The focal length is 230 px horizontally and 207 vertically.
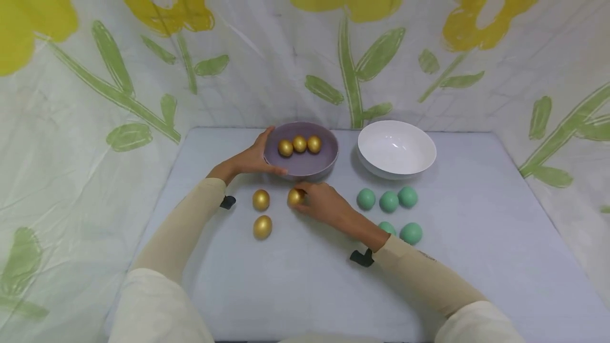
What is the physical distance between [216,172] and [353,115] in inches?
16.57

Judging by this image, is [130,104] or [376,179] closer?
[130,104]

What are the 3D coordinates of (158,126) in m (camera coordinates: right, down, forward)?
(-0.383, -0.128, 0.578)

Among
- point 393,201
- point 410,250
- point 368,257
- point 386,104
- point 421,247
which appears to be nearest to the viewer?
point 410,250

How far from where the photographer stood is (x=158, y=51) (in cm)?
48.4

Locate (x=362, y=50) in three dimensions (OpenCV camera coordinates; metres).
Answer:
(0.115, -0.287, 0.480)

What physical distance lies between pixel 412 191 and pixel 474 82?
1.098 ft

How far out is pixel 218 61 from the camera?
0.518m

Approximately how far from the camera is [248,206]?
56.8 cm

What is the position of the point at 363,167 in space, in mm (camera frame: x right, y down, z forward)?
(155, -14, 640)

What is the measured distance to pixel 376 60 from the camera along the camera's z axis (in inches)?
19.70

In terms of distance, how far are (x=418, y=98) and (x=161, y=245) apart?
685mm

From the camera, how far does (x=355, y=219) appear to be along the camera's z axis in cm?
43.8

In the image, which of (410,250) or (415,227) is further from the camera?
(415,227)

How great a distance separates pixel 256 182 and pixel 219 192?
151 mm

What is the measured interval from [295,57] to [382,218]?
0.473 m

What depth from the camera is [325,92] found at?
1.955ft

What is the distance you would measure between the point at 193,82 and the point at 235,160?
0.246m

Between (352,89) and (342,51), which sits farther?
(352,89)

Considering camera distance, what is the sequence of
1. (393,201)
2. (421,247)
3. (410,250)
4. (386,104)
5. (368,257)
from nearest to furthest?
(410,250)
(368,257)
(421,247)
(393,201)
(386,104)

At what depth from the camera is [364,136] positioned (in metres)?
0.611

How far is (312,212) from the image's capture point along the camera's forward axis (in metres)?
0.485

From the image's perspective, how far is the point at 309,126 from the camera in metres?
0.644
